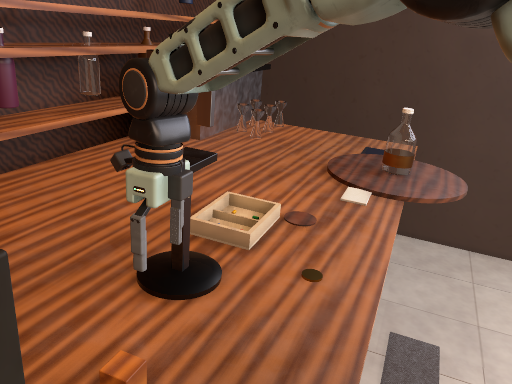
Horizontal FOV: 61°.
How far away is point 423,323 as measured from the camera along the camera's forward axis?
95.09 inches

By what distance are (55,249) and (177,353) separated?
18.67 inches

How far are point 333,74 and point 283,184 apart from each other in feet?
6.38

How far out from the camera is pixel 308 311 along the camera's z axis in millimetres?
902

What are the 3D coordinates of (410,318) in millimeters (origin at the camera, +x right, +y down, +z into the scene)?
(870, 712, 2448)

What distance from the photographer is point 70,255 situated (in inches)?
40.48

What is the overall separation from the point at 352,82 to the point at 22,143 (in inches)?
90.34

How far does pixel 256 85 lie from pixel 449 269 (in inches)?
71.87

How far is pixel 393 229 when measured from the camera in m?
1.32

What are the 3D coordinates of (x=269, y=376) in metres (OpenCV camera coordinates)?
(0.023, 0.308, 0.726)

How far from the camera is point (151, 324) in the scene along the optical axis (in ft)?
2.70

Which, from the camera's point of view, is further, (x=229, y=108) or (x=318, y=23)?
(x=229, y=108)

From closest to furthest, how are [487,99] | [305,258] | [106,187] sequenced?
[305,258] < [106,187] < [487,99]

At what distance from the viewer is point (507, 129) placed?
296.6 cm

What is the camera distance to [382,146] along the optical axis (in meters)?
2.31

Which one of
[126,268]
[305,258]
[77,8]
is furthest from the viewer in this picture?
[77,8]

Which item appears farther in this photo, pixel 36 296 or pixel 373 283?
pixel 373 283

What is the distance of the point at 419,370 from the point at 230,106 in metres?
1.62

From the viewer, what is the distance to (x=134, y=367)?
2.142 feet

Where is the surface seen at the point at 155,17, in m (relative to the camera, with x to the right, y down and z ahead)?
(-0.461, -0.801, 1.996)

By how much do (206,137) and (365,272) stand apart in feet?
4.28

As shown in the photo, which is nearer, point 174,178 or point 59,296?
point 174,178

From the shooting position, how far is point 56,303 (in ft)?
2.81
